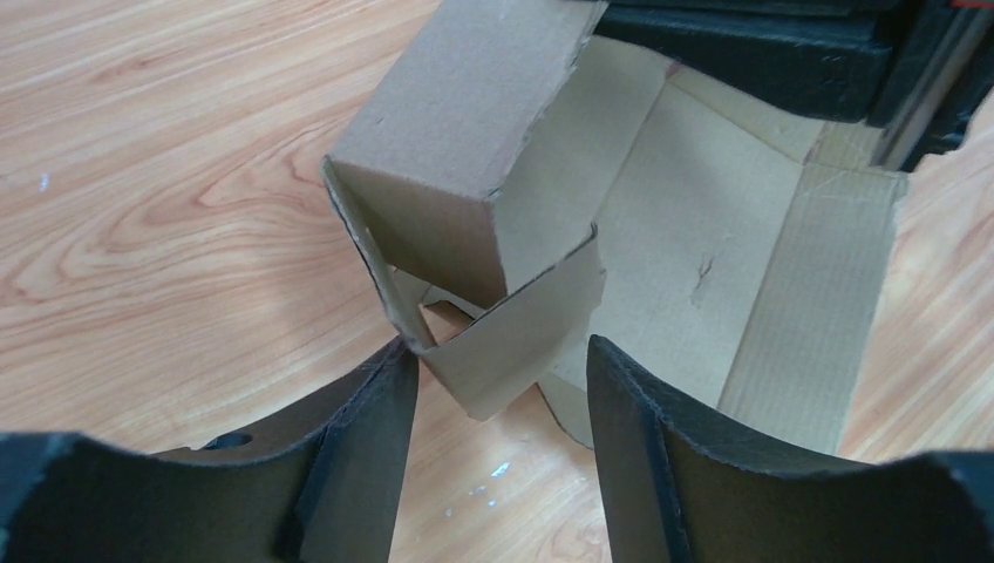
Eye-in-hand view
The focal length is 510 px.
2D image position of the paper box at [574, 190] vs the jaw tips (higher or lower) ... higher
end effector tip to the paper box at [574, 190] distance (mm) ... 120
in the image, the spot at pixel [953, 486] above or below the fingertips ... below
